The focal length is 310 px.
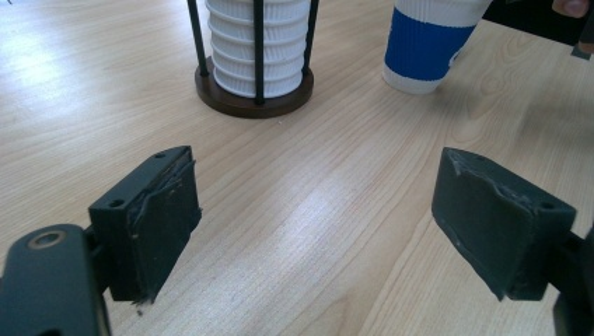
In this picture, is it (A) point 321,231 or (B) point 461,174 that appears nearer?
(B) point 461,174

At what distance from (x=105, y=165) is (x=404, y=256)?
20.0 cm

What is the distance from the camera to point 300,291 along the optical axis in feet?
0.513

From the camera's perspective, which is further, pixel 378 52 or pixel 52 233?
pixel 378 52

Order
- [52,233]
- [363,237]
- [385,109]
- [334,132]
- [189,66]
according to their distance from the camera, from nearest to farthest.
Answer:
[52,233]
[363,237]
[334,132]
[385,109]
[189,66]

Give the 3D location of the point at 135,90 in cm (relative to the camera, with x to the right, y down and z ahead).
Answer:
(-14.2, -6.8, 26.5)

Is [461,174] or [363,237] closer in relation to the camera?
[461,174]

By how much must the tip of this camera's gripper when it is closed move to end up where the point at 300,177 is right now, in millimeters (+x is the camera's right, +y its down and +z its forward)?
(-7, 4, 99)

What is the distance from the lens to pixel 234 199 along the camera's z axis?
193 mm

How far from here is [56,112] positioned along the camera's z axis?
236mm

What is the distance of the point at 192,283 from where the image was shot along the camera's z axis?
155 mm

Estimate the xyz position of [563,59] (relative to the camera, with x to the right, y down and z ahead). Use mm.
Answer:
(347, -142, 393)

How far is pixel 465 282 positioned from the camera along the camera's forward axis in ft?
0.550

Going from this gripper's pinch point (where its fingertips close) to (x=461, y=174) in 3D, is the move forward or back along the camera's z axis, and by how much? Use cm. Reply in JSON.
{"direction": "back", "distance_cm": 4.0}

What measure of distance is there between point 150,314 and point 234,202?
0.074 metres

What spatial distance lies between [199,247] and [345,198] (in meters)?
0.095

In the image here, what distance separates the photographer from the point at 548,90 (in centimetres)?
33.1

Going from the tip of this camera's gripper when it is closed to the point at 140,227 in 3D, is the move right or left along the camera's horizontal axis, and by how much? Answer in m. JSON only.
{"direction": "left", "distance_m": 0.046}

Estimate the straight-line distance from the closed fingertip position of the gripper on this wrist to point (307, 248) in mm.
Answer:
76

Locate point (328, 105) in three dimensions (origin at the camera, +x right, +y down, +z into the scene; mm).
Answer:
(28, -56, 273)

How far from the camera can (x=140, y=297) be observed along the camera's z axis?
73 millimetres

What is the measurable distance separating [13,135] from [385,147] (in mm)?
275

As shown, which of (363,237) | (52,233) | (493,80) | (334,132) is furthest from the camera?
(493,80)

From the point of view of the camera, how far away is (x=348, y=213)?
7.61 inches

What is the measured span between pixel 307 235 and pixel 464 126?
0.611 ft

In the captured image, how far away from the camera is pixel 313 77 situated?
0.284 metres

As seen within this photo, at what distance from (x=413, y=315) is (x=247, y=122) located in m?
0.177
